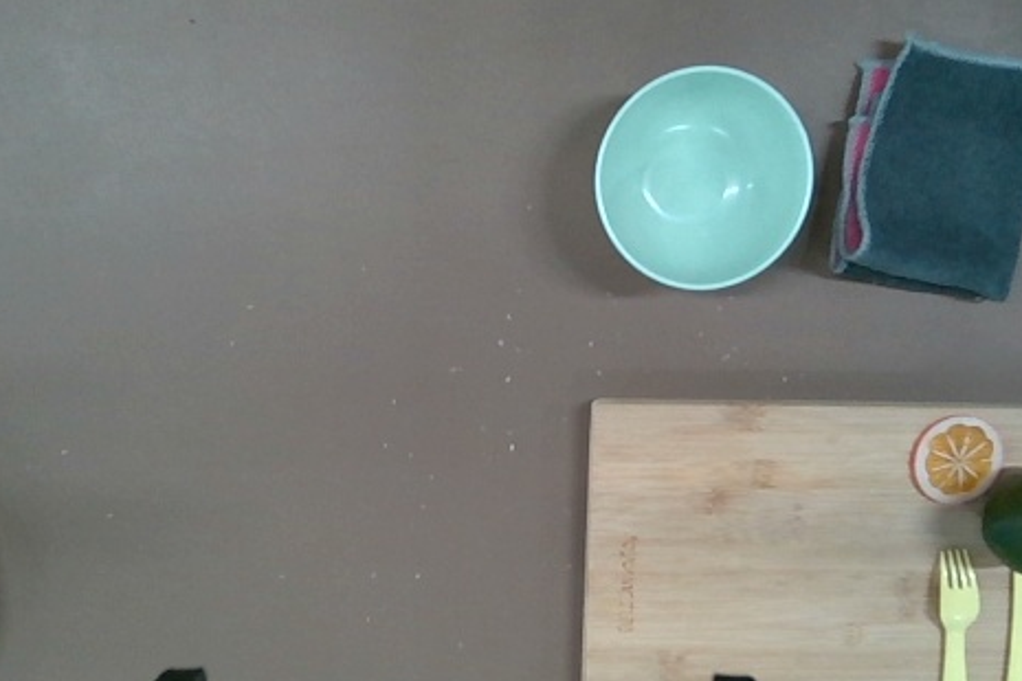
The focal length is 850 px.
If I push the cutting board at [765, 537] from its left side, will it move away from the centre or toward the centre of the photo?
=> Away from the centre.
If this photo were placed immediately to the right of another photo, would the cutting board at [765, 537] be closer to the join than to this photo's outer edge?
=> No.
